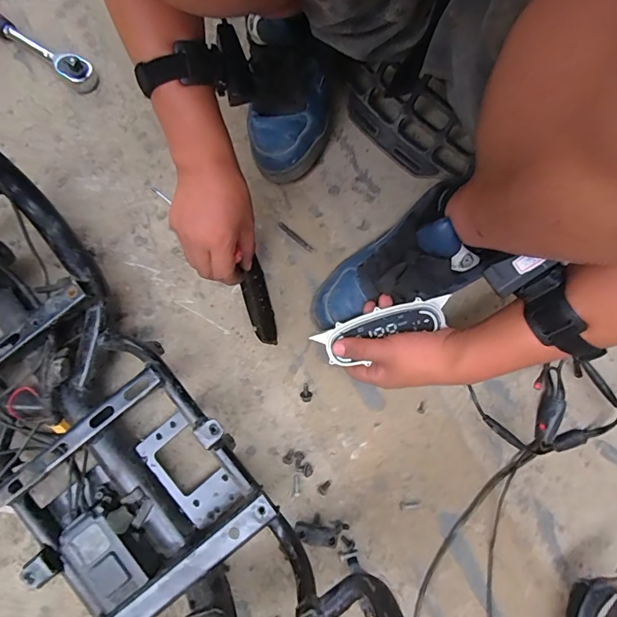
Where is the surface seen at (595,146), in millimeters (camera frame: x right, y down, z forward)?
(99, -56, 144)

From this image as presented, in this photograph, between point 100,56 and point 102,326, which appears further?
point 100,56

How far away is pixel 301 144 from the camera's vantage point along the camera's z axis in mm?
512

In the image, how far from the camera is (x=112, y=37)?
0.593m

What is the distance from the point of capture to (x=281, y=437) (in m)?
0.519

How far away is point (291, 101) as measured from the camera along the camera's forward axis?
1.617ft

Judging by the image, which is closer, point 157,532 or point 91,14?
point 157,532

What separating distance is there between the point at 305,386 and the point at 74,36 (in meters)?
0.590

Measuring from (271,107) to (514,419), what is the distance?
478 mm

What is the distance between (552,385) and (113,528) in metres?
0.516

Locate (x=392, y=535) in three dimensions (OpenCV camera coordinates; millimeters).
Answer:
(98, 263, 502)

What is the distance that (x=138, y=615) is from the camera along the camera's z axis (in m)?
0.427

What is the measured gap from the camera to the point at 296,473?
51.0cm

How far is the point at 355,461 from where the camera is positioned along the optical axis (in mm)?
515

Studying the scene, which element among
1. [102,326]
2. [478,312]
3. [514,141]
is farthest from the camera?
[478,312]

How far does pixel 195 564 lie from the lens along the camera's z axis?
0.432 m

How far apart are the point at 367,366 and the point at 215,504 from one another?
0.749ft

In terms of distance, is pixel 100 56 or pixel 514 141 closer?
pixel 514 141

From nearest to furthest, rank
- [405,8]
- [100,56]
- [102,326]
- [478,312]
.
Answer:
[405,8] → [102,326] → [478,312] → [100,56]

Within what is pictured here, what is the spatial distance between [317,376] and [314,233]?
7.25 inches

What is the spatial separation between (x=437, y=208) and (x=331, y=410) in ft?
0.874

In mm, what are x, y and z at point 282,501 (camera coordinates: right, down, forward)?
(-30, 229, 511)

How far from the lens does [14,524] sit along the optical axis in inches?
19.83
